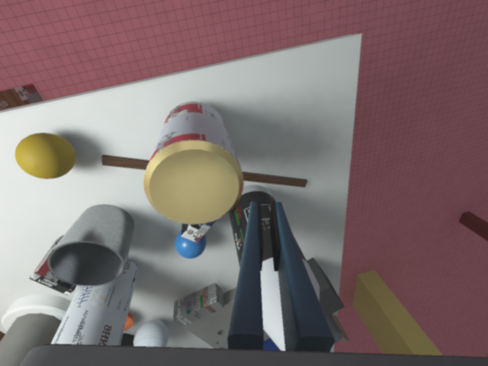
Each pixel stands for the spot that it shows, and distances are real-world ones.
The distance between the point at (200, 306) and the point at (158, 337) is 0.091 meters.
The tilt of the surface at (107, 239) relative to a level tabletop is 89 deg.
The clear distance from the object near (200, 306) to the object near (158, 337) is 0.034 meters.
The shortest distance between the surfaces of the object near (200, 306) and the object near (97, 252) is 0.159 meters.
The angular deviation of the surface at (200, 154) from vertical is 90 deg.
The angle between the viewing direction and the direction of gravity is 33 deg.
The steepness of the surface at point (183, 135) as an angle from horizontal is 90 deg.
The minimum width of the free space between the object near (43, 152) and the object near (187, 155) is 0.086 meters.
